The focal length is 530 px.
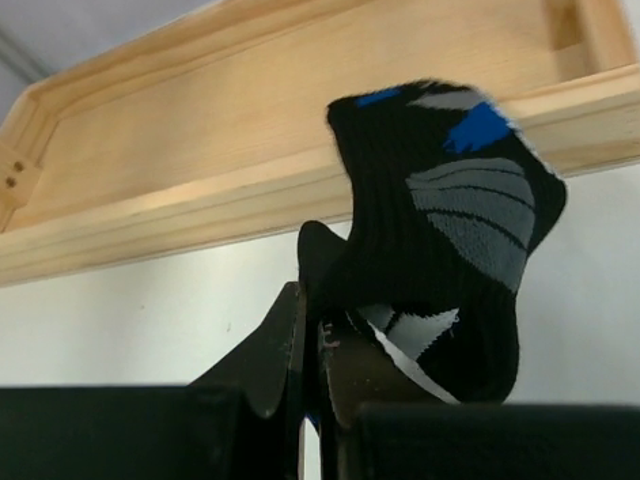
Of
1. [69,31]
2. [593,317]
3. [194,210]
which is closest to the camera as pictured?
[593,317]

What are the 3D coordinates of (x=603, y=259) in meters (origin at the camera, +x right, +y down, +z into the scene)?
(0.133, 0.009, 0.251)

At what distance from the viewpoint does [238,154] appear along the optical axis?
41.9cm

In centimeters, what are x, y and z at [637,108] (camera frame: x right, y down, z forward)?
(14.3, -6.0, 24.0)

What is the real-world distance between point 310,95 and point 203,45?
155 mm

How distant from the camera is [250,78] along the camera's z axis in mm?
469

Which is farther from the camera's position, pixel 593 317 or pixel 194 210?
pixel 194 210

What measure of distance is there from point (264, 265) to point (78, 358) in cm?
16.0

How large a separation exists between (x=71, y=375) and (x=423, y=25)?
36.6 centimetres

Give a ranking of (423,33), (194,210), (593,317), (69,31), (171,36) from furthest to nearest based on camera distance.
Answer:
(69,31) → (171,36) → (423,33) → (194,210) → (593,317)

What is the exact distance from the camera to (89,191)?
497mm

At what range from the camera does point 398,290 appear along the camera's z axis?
0.130m

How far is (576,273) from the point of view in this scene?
25.3 cm

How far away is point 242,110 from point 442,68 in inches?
6.78

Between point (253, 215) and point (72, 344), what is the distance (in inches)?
7.04

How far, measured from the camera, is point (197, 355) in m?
0.332

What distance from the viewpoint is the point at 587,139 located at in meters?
0.259

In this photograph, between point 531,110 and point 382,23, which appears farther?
point 382,23

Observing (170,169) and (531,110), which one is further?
(170,169)

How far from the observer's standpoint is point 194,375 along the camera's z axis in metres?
0.325

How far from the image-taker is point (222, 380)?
0.270 feet

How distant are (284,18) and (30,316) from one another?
33.9 centimetres

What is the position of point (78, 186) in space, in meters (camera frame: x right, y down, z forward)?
(-0.236, -0.052, 0.509)
